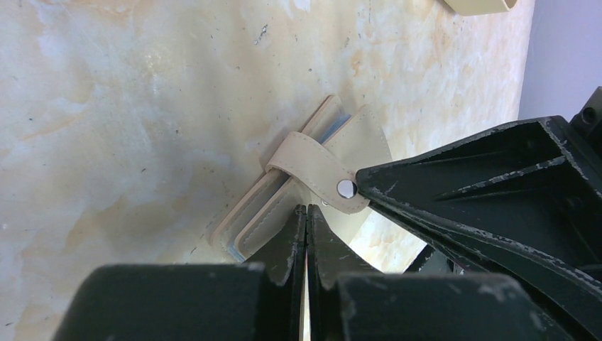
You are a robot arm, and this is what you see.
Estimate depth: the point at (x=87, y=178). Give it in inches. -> 3.8
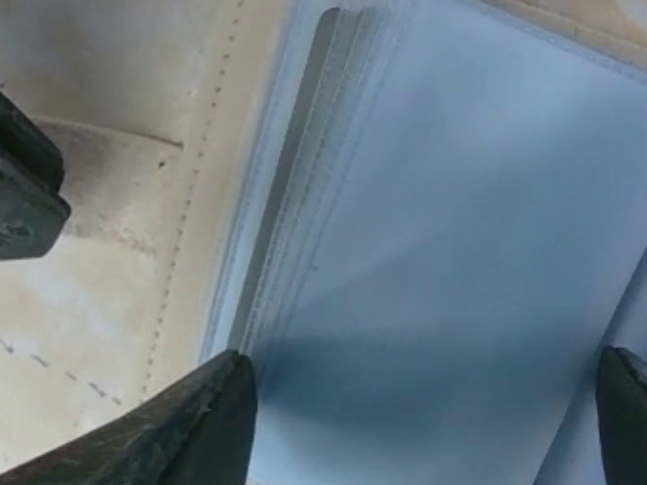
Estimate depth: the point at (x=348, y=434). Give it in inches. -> 6.0
